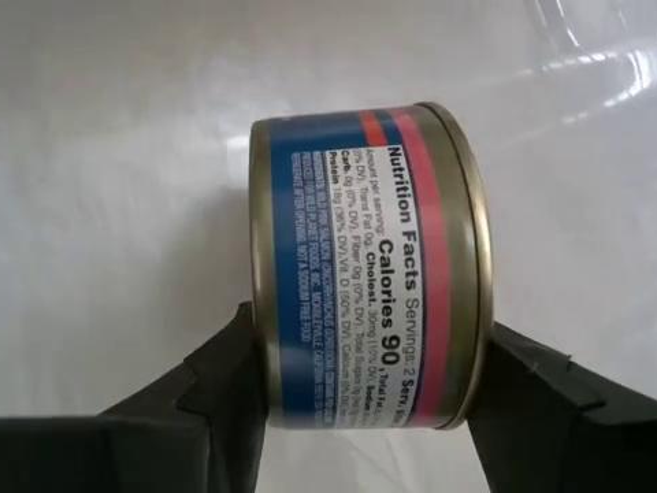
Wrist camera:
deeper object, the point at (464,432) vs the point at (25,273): the point at (464,432)
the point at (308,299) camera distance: 3 in
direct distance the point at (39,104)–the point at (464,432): 8 in
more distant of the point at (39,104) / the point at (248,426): the point at (39,104)
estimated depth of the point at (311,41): 7 in
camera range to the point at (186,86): 6 in
